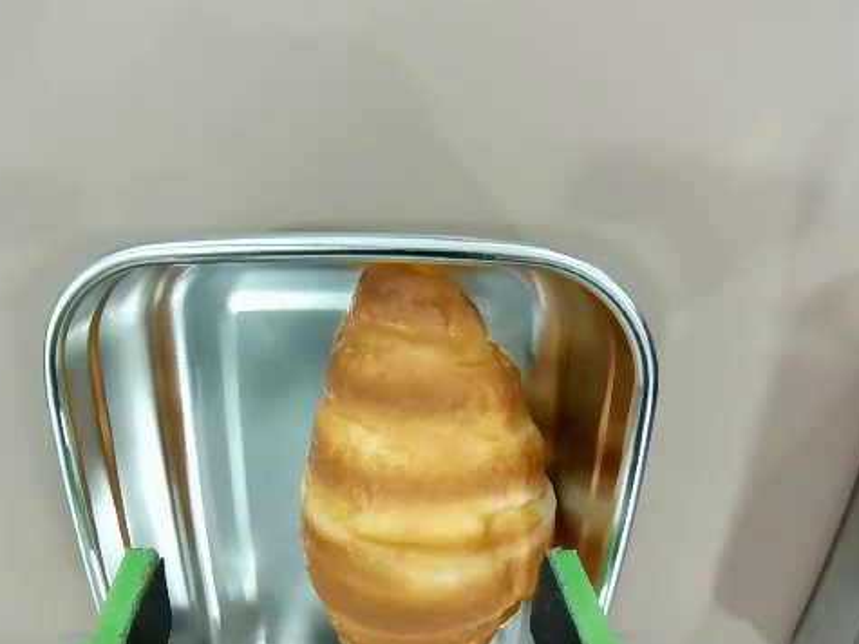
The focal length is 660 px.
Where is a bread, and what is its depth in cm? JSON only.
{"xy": [422, 478], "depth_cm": 14.9}
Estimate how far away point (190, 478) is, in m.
0.197
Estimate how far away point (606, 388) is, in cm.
14.3
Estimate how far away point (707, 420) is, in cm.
18.0
